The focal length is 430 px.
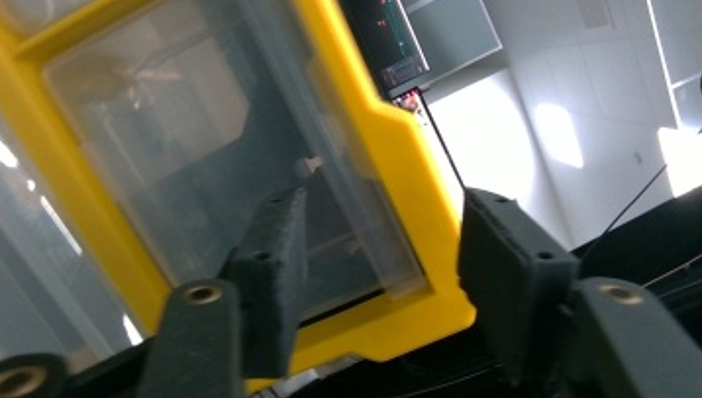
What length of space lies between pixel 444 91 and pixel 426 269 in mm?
3016

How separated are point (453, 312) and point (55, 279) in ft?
0.435

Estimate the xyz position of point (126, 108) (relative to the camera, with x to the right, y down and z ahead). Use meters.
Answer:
(-0.070, -0.028, 0.132)

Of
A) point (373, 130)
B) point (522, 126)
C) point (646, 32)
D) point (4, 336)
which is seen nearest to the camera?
point (373, 130)

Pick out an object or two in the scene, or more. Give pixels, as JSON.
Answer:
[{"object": "clear drawer", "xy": [206, 136]}]

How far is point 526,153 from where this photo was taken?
3.067 m

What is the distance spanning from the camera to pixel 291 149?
0.439 feet

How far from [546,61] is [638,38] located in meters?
0.808

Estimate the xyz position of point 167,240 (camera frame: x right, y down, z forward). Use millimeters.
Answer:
(-61, 14, 142)

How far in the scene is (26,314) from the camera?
0.483ft

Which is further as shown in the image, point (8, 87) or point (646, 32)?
point (646, 32)

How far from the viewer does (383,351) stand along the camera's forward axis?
137 mm

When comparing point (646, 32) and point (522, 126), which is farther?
point (522, 126)

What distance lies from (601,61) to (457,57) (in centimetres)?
84.4

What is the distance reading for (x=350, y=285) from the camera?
14.3 centimetres

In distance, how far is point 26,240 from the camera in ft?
0.457

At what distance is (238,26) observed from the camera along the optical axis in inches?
4.90

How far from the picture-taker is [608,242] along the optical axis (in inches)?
46.35
